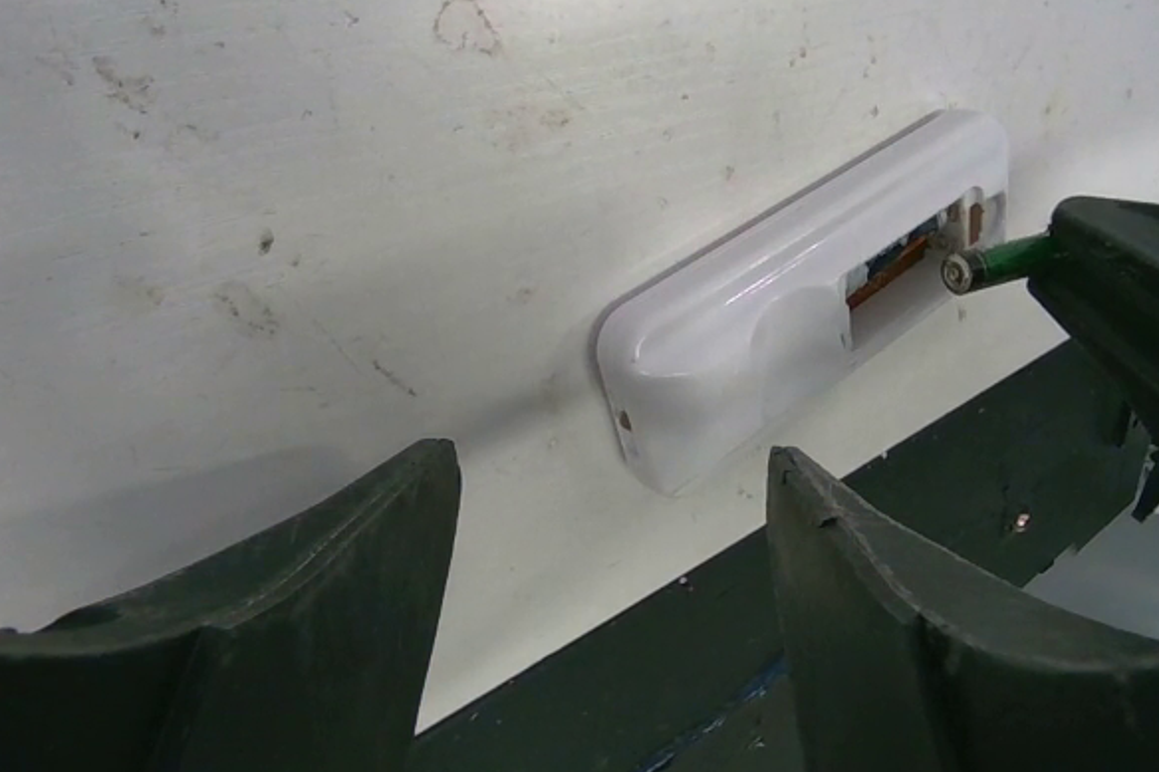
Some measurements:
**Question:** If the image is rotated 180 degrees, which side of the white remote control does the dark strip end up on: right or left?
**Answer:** left

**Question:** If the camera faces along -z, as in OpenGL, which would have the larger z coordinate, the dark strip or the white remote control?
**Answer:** the white remote control

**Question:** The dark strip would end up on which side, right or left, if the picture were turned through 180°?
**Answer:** left

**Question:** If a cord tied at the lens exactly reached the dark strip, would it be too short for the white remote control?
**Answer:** no

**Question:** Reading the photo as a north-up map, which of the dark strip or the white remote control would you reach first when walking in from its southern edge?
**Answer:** the dark strip

